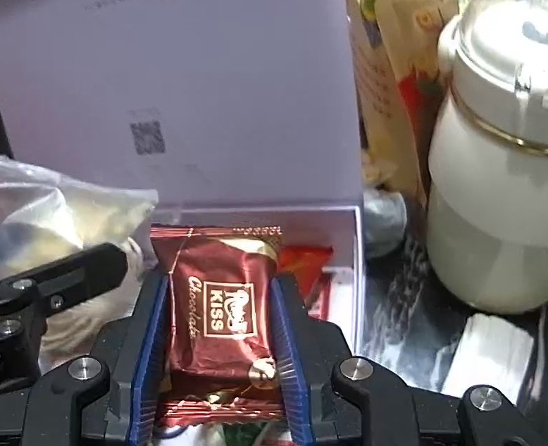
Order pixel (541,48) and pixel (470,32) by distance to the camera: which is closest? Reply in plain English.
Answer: Pixel (541,48) is the nearer one.
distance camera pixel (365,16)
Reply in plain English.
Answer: I'd say 175mm.
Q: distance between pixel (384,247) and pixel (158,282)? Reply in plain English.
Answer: Just about 170mm.
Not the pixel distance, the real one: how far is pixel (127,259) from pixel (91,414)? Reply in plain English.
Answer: Around 103mm.
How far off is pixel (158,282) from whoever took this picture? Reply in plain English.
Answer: I'd estimate 109mm.
